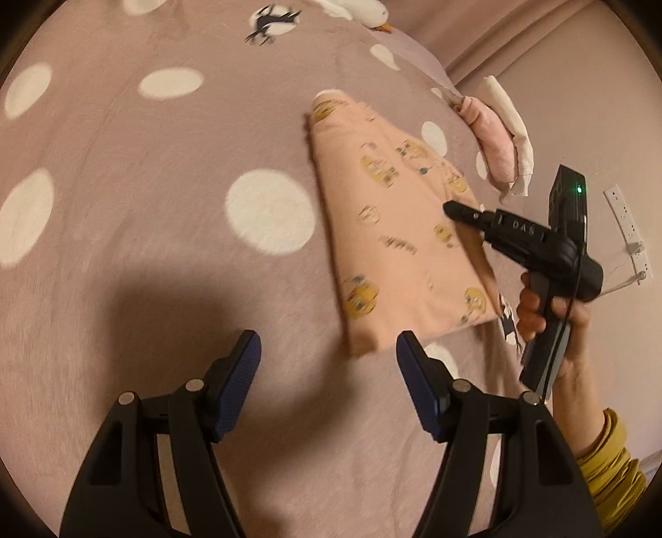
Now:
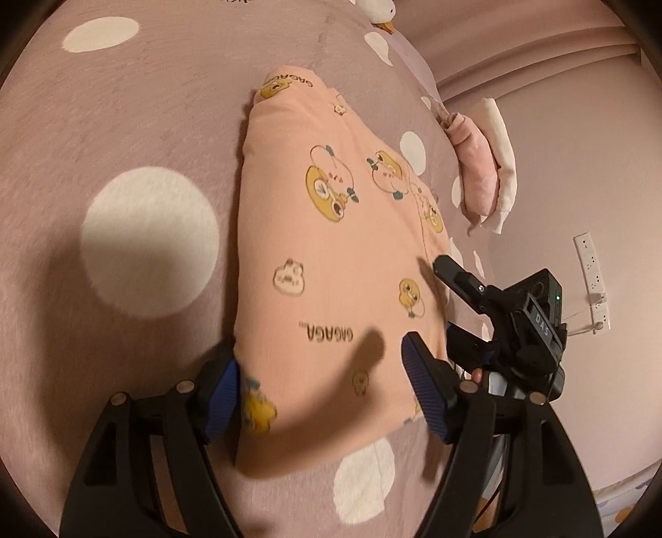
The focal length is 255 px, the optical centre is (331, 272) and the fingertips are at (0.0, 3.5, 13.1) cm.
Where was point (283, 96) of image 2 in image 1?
[332, 116]
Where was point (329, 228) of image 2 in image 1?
[384, 191]
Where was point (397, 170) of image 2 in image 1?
[421, 152]
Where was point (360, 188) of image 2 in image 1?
[397, 167]
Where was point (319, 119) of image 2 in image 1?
[359, 127]
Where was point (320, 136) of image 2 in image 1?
[363, 138]
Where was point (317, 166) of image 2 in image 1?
[367, 155]
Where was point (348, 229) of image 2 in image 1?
[393, 190]
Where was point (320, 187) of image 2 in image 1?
[373, 168]
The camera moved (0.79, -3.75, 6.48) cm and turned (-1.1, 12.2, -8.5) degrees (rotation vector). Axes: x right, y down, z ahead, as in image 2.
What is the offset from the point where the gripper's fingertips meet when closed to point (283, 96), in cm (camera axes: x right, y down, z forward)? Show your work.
In image 1: (332, 116)
Lens distortion: too large to triangulate
Depth ≈ 11.8 cm
Right of the camera ≈ -2.7 cm
Down from the camera ≈ -10.0 cm
From the fingertips = (right, down, depth) − fingertips = (-2.7, -10.0, 11.8) − (0.0, 3.5, 13.1) = (-2.7, -13.5, -1.3) cm
Would the fingertips close on that exact spot? no
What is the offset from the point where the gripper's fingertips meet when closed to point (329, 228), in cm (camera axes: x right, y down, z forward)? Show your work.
In image 1: (384, 191)
Lens distortion: too large to triangulate
Depth ≈ 11.7 cm
Right of the camera = (x − centre x) × depth / focal length = (329 − 331) × 11.7 / 255 = -0.1 cm
Down from the camera = (y − centre y) × depth / focal length = (228 − 272) × 11.7 / 255 = -2.0 cm
From the fingertips = (right, down, depth) − fingertips = (-0.1, -2.0, 11.7) − (0.0, 3.5, 13.1) = (-0.1, -5.5, -1.4) cm
Would the fingertips close on that exact spot? no
